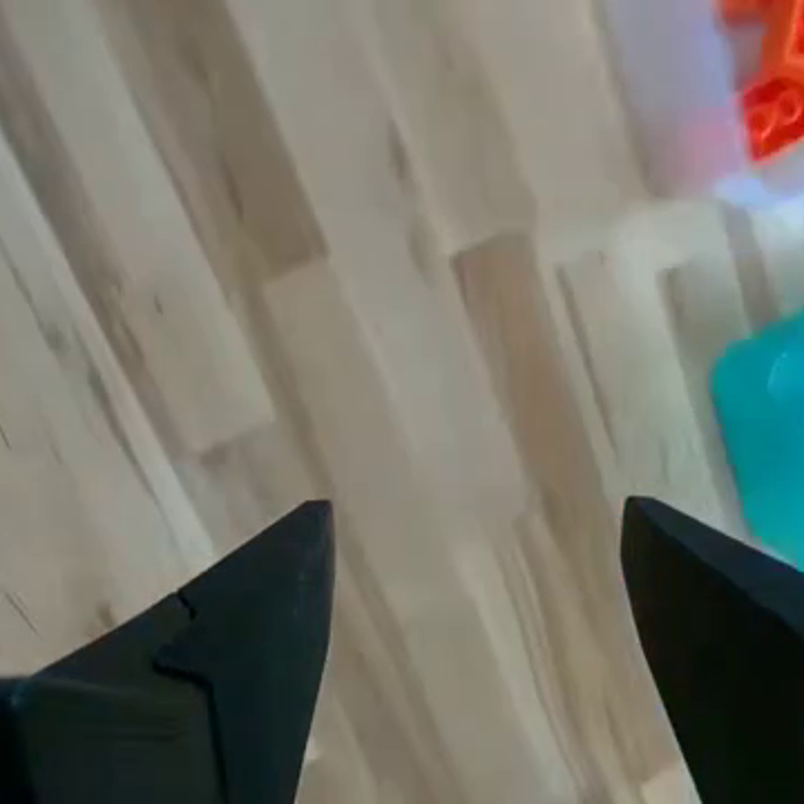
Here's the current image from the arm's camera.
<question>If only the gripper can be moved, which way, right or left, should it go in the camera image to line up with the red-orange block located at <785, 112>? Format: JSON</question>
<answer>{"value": "right"}</answer>
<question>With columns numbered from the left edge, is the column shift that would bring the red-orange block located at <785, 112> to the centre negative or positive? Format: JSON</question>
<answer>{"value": "negative"}</answer>
